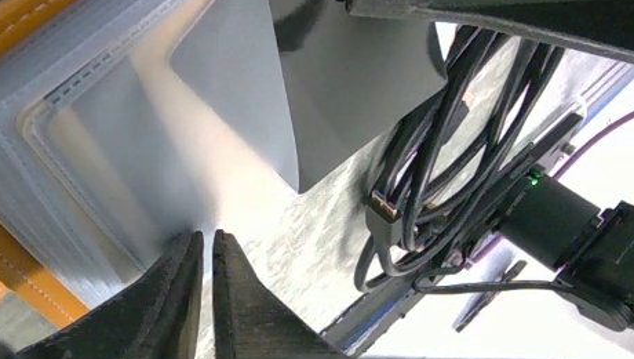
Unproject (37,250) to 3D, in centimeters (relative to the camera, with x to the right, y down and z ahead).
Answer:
(-5.7, 1.5, 11.4)

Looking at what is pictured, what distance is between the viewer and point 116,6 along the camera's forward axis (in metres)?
0.094

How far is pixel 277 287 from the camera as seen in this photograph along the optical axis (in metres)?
0.268

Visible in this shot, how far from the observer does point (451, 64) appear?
24.6 cm

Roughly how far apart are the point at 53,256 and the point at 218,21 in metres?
0.059

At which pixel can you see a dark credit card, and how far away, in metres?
(346, 71), 0.157 metres

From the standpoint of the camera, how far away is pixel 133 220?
122 mm

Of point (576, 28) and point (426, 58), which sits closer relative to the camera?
point (576, 28)

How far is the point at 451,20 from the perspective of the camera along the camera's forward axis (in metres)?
0.134

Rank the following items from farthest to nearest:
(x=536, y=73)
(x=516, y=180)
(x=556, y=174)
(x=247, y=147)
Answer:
(x=556, y=174)
(x=516, y=180)
(x=536, y=73)
(x=247, y=147)

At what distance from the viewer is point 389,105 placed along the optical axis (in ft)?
0.607

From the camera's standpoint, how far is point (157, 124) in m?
0.111

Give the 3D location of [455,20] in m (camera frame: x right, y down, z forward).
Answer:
(0.029, -0.034, 0.134)

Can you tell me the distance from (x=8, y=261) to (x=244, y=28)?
0.068 meters

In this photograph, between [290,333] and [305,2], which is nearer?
[290,333]

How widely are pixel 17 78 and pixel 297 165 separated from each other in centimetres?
9.0

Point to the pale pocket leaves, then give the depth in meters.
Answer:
(57, 134), 0.093 meters

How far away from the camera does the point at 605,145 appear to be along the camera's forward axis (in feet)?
2.577

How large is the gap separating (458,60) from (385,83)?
8.1cm
